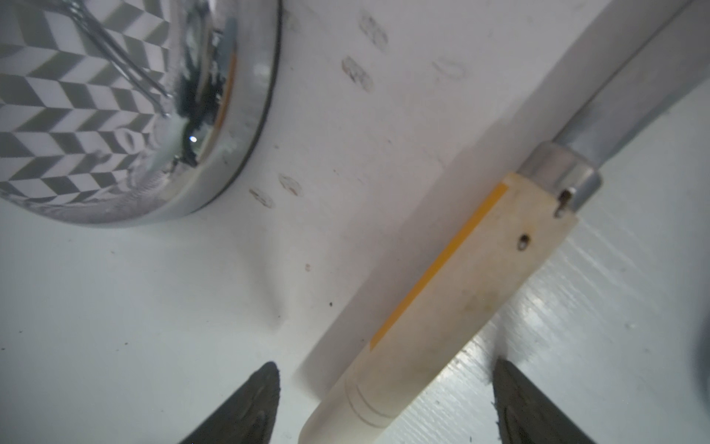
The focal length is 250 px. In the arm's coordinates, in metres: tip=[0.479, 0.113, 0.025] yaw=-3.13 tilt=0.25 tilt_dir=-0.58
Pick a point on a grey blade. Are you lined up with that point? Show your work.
Grey blade: at (659, 74)
Going straight down, the gripper lands at: (379, 373)
Offset right in the picture ~ 0.061 m
Offset up in the picture ~ 0.092 m
Picture right, in the arm's axes = (cos(yaw), sin(yaw)) = (cos(-3.13), sin(-3.13)) = (-1.000, -0.012)
Picture up, in the arm's axes = (-sin(yaw), cos(yaw)) = (0.012, -1.000)
Move = offset right * picture right + offset up * picture up = 0.061 * (-1.000, -0.012) + 0.092 * (0.012, -1.000) = (-0.060, -0.093) m
New position = tip + move = (0.479, 0.113) + (-0.060, -0.093) = (0.419, 0.020) m
Distance to move = sqrt((-0.060)**2 + (-0.093)**2) = 0.111 m
Lined up (within 0.02 m)? 0.111 >= 0.02, so no
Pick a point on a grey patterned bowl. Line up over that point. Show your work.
Grey patterned bowl: at (112, 154)
Going straight down, the gripper lands at: (379, 373)
Offset right in the picture ~ -0.098 m
Offset up in the picture ~ 0.073 m
Picture right, in the arm's axes = (cos(yaw), sin(yaw)) = (cos(-3.13), sin(-3.13)) = (-1.000, -0.012)
Picture up, in the arm's axes = (-sin(yaw), cos(yaw)) = (0.012, -1.000)
Move = offset right * picture right + offset up * picture up = -0.098 * (-1.000, -0.012) + 0.073 * (0.012, -1.000) = (0.099, -0.072) m
New position = tip + move = (0.479, 0.113) + (0.099, -0.072) = (0.578, 0.041) m
Distance to move = sqrt(0.099**2 + (-0.072)**2) = 0.122 m
Already lined up (within 0.02 m)? 0.122 >= 0.02, so no
